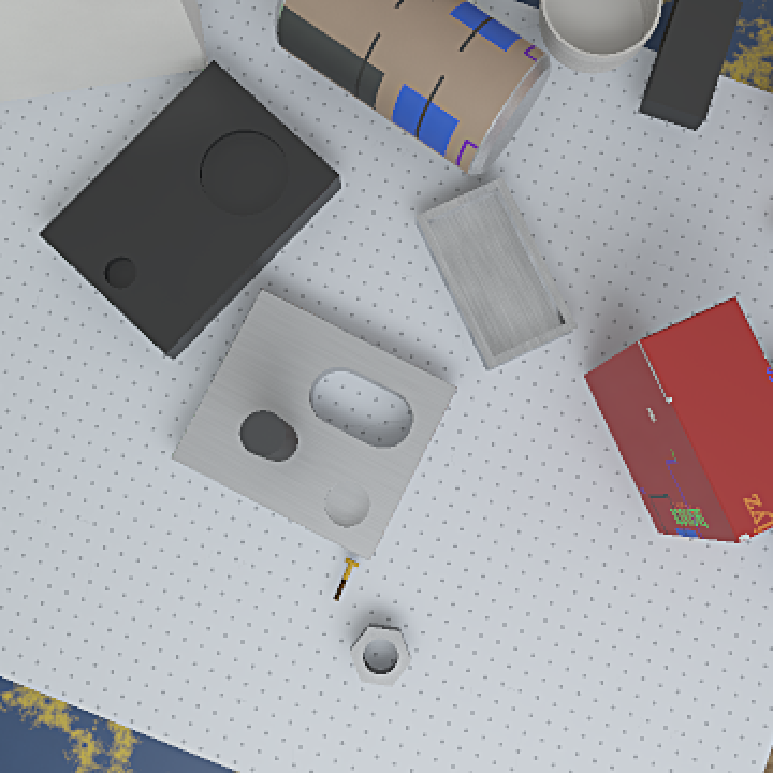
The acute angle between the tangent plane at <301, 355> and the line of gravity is 90°.
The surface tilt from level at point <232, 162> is 0°.
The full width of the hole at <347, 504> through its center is 2.1 centimeters.
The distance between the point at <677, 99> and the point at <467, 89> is 12.0 centimeters.
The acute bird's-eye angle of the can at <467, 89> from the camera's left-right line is 35°.
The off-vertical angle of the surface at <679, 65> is 90°.
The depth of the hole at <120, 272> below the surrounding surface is 0.6 centimeters.
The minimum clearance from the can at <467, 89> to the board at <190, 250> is 2.7 centimeters.
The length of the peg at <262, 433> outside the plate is 5.8 centimeters.
